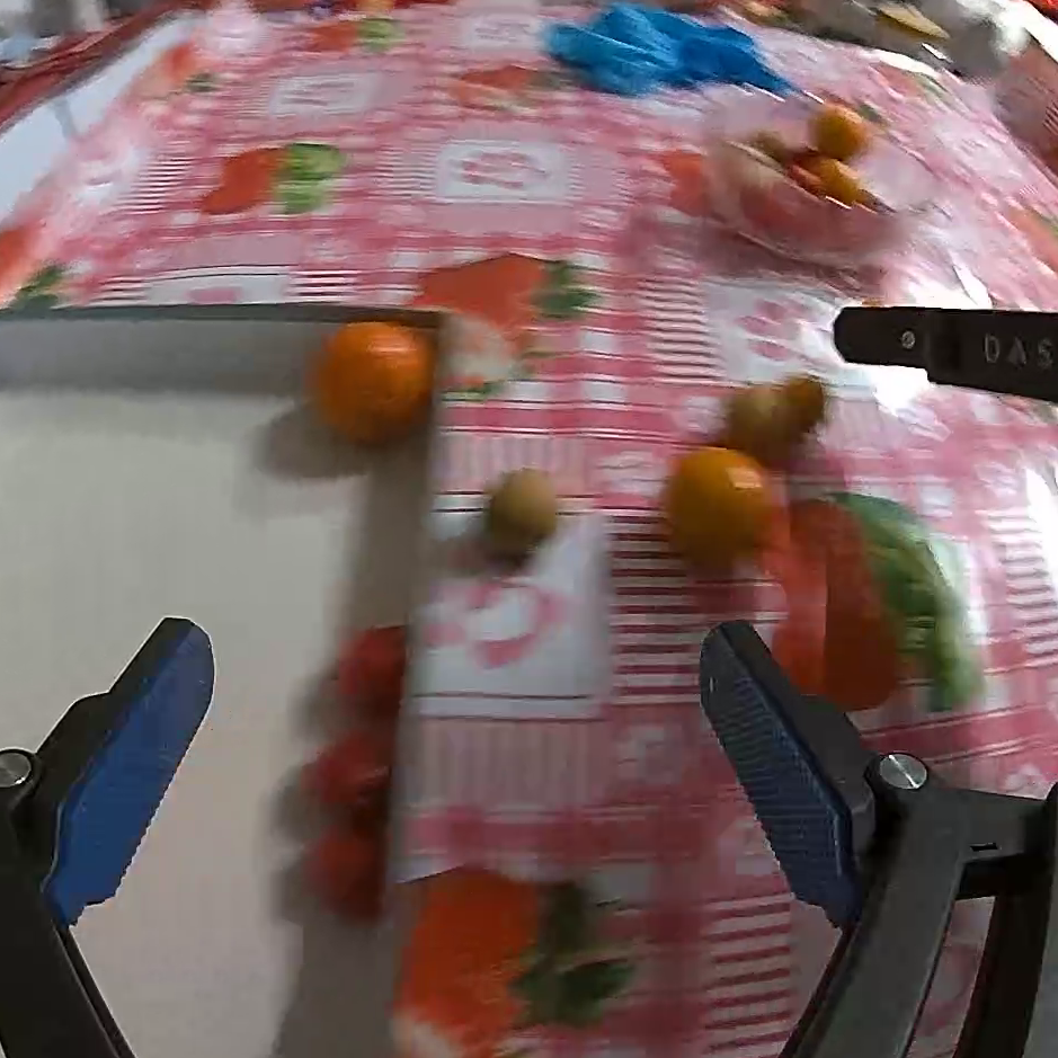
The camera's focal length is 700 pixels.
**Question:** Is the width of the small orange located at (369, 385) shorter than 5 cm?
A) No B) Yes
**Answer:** B)

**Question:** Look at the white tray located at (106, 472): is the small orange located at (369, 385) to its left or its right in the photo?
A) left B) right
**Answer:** B)

